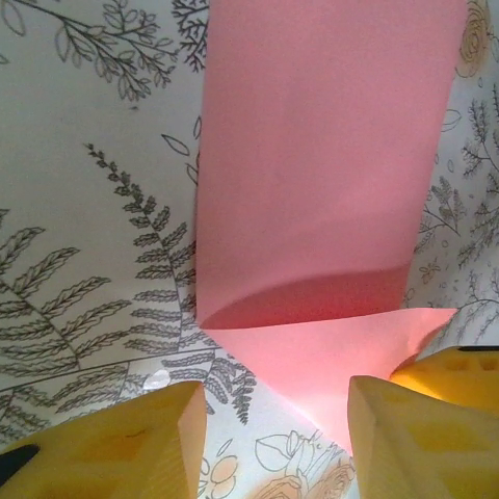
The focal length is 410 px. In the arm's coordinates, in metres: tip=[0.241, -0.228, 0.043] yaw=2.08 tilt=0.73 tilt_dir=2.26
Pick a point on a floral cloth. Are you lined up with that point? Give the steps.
Floral cloth: at (69, 103)
Going straight down, the gripper lands at: (209, 347)
Offset right in the image ≈ -0.027 m
Offset up in the image ≈ 0.065 m
Image right, in the arm's axes = (cos(yaw), sin(yaw)) = (cos(2.08), sin(2.08)) = (-0.487, 0.873)
Image up, in the arm's axes = (-sin(yaw), cos(yaw)) = (-0.873, -0.487)
Move = offset right * image right + offset up * image up = -0.027 * (-0.487, 0.873) + 0.065 * (-0.873, -0.487) = (-0.044, -0.055) m
Target = tip + move = (0.241, -0.228) + (-0.044, -0.055) = (0.197, -0.283) m
Distance to move = sqrt((-0.044)^2 + (-0.055)^2) = 0.070 m
Lined up (within 0.02 m)? 0.070 >= 0.02, so no
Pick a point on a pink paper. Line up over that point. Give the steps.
Pink paper: at (326, 90)
Going straight down, the gripper lands at: (209, 347)
Offset right in the image ≈ 0.043 m
Offset up in the image ≈ 0.069 m
Image right, in the arm's axes = (cos(yaw), sin(yaw)) = (cos(2.08), sin(2.08)) = (-0.487, 0.873)
Image up, in the arm's axes = (-sin(yaw), cos(yaw)) = (-0.873, -0.487)
Move = offset right * image right + offset up * image up = 0.043 * (-0.487, 0.873) + 0.069 * (-0.873, -0.487) = (-0.081, 0.004) m
Target = tip + move = (0.241, -0.228) + (-0.081, 0.004) = (0.160, -0.224) m
Distance to move = sqrt((-0.081)^2 + 0.004^2) = 0.081 m
Lined up already (within 0.02 m)? 0.081 >= 0.02, so no
